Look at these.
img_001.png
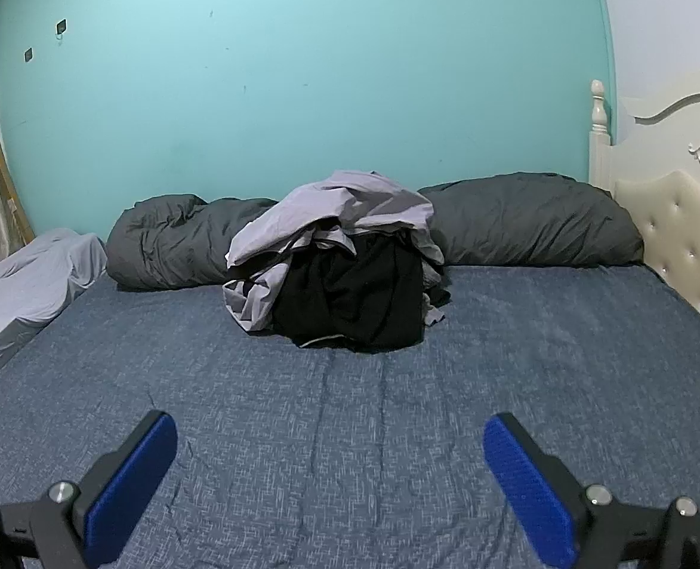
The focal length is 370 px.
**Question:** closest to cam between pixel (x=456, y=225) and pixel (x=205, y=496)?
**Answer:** pixel (x=205, y=496)

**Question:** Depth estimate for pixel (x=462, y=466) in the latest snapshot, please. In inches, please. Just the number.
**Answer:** 19.2

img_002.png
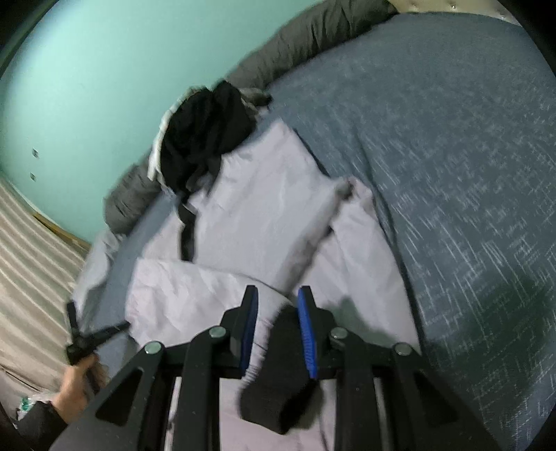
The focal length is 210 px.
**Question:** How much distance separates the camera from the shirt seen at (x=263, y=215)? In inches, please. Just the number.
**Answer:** 9.0

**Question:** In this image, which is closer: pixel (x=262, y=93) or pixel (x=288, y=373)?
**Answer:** pixel (x=288, y=373)

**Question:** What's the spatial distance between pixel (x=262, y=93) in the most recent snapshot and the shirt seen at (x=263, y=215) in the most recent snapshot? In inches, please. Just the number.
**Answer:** 25.1

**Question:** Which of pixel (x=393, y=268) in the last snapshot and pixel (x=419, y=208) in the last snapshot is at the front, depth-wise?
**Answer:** pixel (x=393, y=268) in the last snapshot

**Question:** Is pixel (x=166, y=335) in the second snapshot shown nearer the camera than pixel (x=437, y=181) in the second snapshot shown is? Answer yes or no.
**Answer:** No

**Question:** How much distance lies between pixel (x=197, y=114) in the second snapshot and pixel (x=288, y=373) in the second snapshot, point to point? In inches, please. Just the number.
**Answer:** 27.4

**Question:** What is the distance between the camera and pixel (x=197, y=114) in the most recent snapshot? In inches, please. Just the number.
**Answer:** 22.4

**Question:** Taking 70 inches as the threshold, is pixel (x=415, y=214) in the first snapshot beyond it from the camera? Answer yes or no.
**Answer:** No

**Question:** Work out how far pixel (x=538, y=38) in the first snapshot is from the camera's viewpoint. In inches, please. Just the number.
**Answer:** 38.8

